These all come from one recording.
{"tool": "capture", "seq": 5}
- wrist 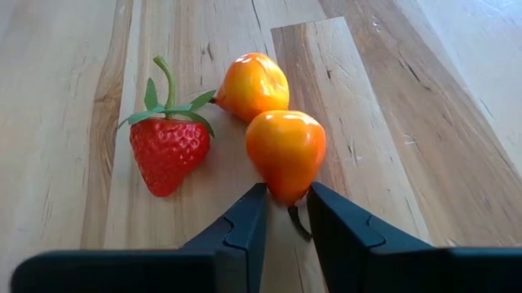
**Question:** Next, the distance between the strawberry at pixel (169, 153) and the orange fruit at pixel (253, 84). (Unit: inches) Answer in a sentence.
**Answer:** As the crow flies, the strawberry at pixel (169, 153) to the orange fruit at pixel (253, 84) is 1.7 inches.

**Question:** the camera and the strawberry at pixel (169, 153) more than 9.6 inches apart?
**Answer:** no

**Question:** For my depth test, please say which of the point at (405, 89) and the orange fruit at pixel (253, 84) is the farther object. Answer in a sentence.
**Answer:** As for the point at (405, 89) and the orange fruit at pixel (253, 84), the farther away is the point at (405, 89).

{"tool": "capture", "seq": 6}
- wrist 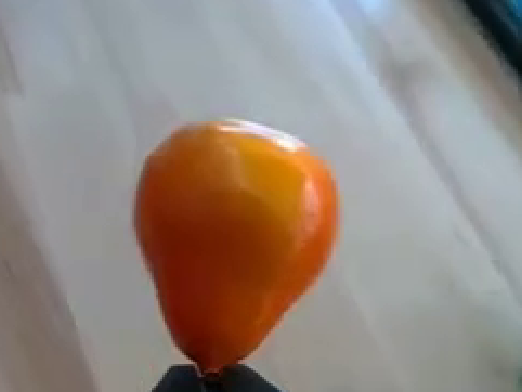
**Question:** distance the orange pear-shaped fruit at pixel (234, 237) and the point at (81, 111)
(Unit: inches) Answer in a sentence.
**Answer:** The orange pear-shaped fruit at pixel (234, 237) and the point at (81, 111) are 11.4 inches apart.

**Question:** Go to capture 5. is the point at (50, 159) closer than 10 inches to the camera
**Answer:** yes

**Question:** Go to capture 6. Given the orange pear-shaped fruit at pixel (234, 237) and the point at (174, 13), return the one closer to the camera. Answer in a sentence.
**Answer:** Looking at the orange pear-shaped fruit at pixel (234, 237) and the point at (174, 13), what sits nearer the lens is the orange pear-shaped fruit at pixel (234, 237).

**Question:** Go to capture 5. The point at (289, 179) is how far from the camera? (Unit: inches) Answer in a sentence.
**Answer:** The range from the camera to the point at (289, 179) is 3.8 inches.

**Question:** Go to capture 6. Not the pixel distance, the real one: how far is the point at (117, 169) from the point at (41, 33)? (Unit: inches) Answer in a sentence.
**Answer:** In the real scene, the point at (117, 169) and the point at (41, 33) are separated by 4.0 inches, point to point.

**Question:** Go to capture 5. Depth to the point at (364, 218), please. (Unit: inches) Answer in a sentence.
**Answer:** The point at (364, 218) sits 2.8 inches from the camera.

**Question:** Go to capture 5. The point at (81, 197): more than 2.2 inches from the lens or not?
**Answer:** yes

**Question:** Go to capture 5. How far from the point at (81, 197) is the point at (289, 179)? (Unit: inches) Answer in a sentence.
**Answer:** The distance separating the point at (289, 179) and the point at (81, 197) is roughly 3.8 inches.

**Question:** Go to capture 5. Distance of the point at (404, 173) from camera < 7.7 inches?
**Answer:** yes

